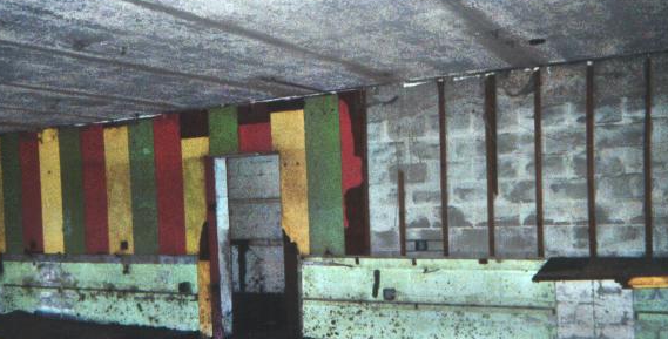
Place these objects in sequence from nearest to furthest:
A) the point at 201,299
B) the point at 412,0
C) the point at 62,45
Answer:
the point at 412,0, the point at 62,45, the point at 201,299

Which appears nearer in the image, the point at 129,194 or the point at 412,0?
the point at 412,0

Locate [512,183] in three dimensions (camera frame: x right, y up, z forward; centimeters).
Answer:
(146, -12, 401)

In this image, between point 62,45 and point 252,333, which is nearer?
point 62,45

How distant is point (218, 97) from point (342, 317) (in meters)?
2.36

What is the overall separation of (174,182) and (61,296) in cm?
219

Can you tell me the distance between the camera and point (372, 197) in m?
4.51

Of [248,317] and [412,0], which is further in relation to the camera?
[248,317]

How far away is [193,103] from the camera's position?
4.91 meters

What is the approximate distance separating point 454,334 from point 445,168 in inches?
56.1

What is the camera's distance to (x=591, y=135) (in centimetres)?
376

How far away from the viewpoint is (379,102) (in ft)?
14.6

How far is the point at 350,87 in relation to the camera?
14.5 feet

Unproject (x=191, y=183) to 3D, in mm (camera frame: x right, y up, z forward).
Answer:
(-1532, -152, 5331)

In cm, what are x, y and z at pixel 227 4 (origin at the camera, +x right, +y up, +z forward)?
(-49, 76, 227)

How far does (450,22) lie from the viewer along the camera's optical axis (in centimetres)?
266

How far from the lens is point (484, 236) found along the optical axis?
4108 millimetres

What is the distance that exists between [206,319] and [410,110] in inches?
121

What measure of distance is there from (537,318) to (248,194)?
3.65 m

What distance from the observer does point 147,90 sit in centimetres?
417

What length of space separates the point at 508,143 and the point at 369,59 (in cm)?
145

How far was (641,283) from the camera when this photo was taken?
2.84 metres

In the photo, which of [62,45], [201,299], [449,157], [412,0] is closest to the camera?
[412,0]
